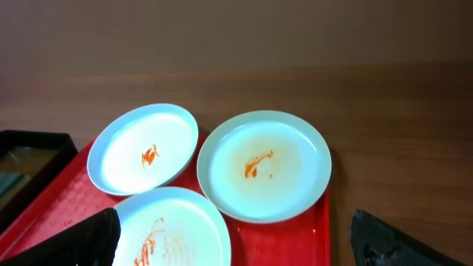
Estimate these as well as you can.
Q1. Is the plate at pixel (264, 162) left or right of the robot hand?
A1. Right.

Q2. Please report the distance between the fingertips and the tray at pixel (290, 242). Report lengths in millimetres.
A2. ~212 mm.

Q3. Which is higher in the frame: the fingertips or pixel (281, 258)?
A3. The fingertips.

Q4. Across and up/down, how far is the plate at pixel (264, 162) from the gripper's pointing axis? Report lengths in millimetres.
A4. 43 mm to the right, 114 mm down.

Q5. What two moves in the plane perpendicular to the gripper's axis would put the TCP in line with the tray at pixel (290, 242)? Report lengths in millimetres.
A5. 63 mm to the right, 158 mm down.

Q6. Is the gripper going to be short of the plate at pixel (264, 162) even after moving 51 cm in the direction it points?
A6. No.

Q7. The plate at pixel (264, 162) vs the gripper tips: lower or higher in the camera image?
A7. Higher.

